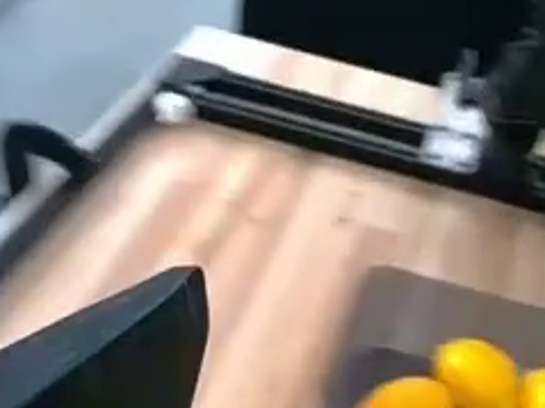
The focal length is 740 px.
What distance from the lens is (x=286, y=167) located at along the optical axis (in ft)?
2.48

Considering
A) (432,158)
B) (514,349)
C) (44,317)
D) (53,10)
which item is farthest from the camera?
(53,10)

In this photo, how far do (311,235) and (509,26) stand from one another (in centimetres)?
112.9

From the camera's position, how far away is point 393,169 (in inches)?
29.95

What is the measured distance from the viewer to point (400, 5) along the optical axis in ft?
5.50

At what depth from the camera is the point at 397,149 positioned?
0.77 metres

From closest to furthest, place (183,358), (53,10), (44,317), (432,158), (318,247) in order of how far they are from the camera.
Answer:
(183,358), (44,317), (318,247), (432,158), (53,10)

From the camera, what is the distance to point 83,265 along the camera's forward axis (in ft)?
2.10

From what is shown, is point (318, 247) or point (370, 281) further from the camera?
point (318, 247)

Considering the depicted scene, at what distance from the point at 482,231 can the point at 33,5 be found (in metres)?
2.44

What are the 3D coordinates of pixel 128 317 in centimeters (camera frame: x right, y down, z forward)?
(-1.6, 1.3, 9.1)

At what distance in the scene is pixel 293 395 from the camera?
55.3cm

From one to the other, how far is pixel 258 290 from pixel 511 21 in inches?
47.41

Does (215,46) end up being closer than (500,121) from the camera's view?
No

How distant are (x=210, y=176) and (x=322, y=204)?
0.365ft

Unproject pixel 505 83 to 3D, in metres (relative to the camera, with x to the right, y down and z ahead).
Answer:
(0.221, -0.115, 0.676)

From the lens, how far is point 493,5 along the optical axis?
5.194ft

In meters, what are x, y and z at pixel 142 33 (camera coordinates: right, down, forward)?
(-0.438, -0.600, 2.692)

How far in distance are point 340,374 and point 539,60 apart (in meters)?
0.33

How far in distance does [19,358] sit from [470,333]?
0.51m

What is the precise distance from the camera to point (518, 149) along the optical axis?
71.5 cm

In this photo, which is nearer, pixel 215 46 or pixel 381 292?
pixel 381 292

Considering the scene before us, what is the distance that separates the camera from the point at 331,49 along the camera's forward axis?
1.82 meters
